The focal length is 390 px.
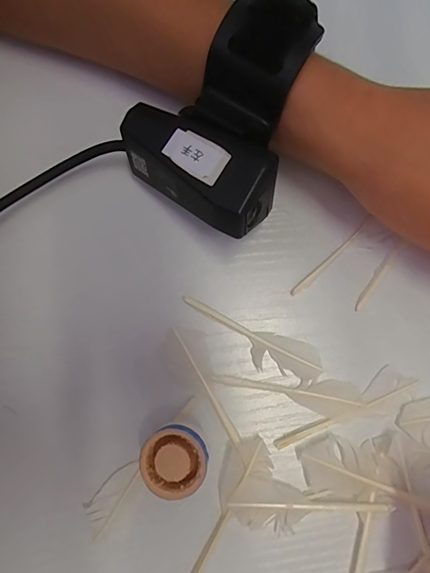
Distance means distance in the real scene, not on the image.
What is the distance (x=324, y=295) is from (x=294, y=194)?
0.169 feet

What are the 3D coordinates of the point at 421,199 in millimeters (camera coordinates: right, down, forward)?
(80, -34, 150)

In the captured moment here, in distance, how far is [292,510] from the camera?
0.536 feet

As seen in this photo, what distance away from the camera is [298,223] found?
19.2 centimetres

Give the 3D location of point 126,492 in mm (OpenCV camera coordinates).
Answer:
(-38, 90, 168)

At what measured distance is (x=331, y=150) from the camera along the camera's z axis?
156 mm

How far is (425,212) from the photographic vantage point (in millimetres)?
152

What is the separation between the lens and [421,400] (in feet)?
0.58

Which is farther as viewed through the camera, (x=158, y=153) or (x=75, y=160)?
(x=75, y=160)

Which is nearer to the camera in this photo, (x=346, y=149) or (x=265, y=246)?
(x=346, y=149)

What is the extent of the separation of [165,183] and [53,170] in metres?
0.06

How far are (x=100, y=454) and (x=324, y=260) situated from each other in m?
0.14

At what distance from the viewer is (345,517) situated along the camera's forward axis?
0.561 feet

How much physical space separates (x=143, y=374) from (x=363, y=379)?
10.2 centimetres

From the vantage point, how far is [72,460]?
17.4 centimetres

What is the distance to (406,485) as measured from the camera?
168mm

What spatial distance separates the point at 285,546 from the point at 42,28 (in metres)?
0.35

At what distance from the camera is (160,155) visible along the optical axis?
163 millimetres

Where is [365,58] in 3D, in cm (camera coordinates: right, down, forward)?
(8.9, -13.5, 23.0)

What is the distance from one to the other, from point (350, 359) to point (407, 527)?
0.07m

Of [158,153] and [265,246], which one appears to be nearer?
[158,153]
